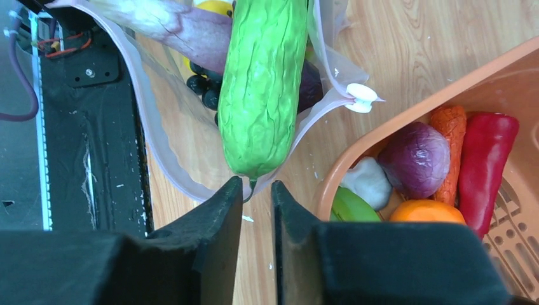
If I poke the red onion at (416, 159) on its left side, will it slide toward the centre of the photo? No.
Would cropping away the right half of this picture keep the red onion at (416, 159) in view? No.
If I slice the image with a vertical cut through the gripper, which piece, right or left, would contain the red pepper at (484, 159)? Right.
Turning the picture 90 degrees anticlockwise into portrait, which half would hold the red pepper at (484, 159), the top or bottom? Top.
